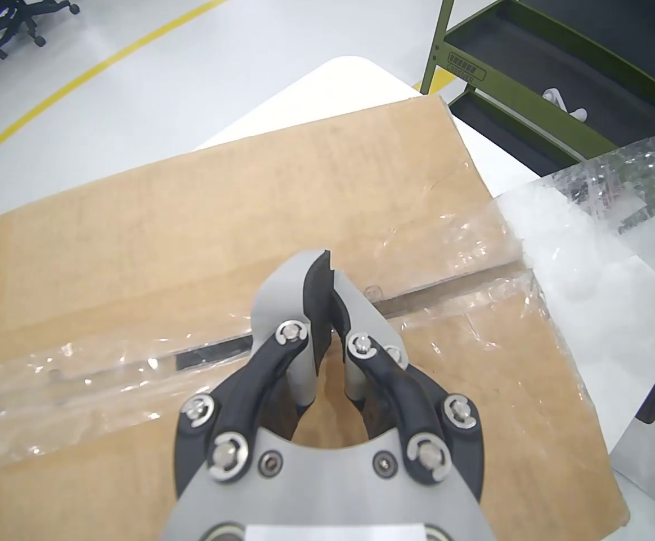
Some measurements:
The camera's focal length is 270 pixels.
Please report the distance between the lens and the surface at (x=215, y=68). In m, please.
1.39 m
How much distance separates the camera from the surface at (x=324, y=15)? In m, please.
1.51 m
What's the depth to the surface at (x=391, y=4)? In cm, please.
152 cm
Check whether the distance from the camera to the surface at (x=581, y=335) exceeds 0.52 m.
no
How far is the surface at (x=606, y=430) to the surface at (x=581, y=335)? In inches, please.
4 in
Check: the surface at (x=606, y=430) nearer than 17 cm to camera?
no
